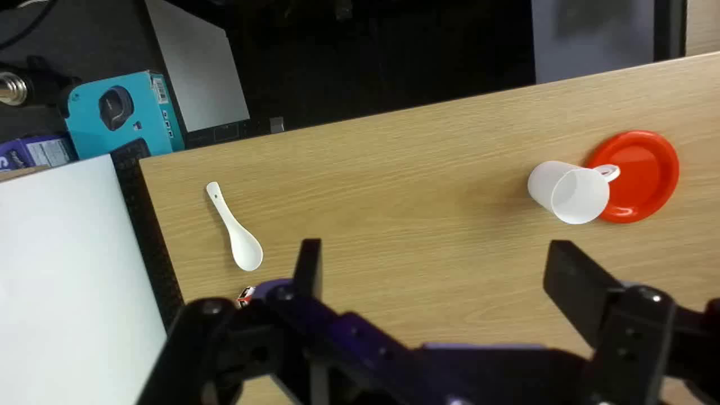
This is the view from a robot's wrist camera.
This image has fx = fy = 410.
The white spoon at (237, 235) is at a depth of 24 in.
Point (554, 68) lies at roughly 44 in from the camera.
Looking through the camera, point (301, 333) is about 4 in away.
The picture puts point (75, 330) at a depth of 21 in.
The 3D distance between point (291, 59) and the white spoon at (237, 235) comes to 32 in.
In this image, the depth of point (193, 295) is roughly 26 in.
